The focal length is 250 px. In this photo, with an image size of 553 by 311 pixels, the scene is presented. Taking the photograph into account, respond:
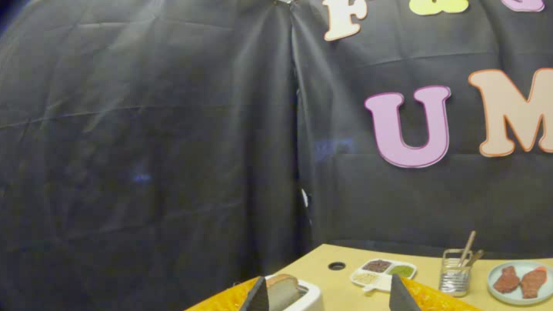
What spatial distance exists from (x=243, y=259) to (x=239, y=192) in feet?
0.945

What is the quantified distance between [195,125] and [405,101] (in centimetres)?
76.5

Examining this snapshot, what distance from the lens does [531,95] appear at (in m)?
0.476

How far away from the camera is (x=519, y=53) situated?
485 millimetres

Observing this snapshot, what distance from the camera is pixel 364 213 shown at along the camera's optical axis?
36.94 inches

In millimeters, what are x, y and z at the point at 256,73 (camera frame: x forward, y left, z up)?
(1054, 102, 409)

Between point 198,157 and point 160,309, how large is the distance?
24.53 inches

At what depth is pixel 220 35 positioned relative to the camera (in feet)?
3.169

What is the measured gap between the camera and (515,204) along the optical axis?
0.520 m

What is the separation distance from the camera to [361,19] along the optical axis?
956mm

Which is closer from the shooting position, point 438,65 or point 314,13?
point 438,65

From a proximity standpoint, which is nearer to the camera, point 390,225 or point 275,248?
point 390,225

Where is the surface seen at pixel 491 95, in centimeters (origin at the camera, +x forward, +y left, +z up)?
(58.6, -68.2, 26.3)

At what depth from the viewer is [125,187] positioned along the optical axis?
69.1 centimetres

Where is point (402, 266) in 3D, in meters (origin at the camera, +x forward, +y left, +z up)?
(0.593, -0.352, -0.368)

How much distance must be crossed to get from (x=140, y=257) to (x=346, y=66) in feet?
3.765

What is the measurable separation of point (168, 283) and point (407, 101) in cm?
112.2

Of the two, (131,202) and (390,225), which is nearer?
(131,202)

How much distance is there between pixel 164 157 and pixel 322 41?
916 mm

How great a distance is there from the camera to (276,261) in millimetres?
968

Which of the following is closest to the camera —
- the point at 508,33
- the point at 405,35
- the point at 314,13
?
the point at 508,33

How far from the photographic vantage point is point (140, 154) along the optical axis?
0.738 metres

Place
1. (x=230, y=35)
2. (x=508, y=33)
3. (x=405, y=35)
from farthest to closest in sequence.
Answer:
(x=230, y=35)
(x=405, y=35)
(x=508, y=33)
